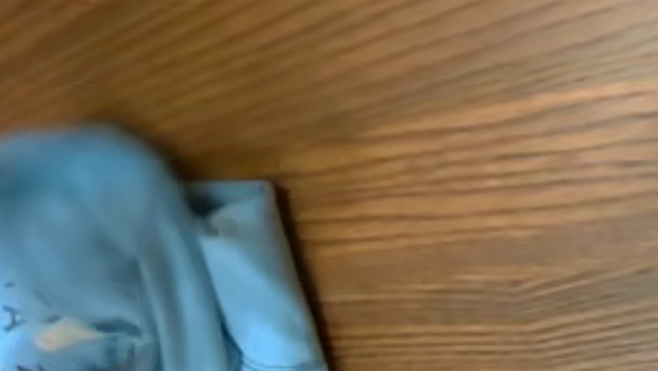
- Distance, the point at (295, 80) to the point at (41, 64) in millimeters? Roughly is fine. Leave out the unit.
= 150
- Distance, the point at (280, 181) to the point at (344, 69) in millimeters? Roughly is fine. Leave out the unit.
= 63
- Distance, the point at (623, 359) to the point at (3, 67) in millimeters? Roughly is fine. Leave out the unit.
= 341
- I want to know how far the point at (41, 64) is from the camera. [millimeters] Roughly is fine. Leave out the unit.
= 446
